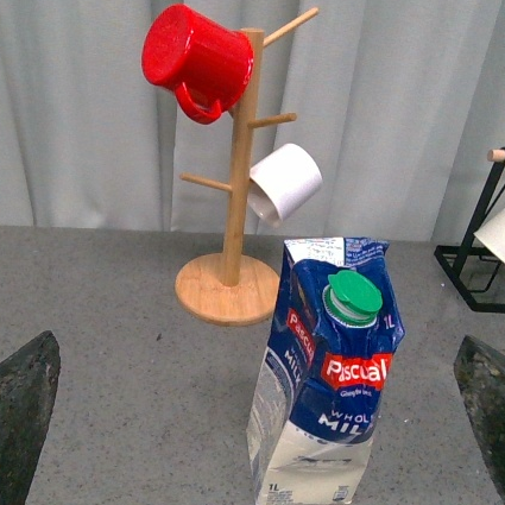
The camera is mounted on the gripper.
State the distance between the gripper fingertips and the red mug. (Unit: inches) The gap is 12.7 in.
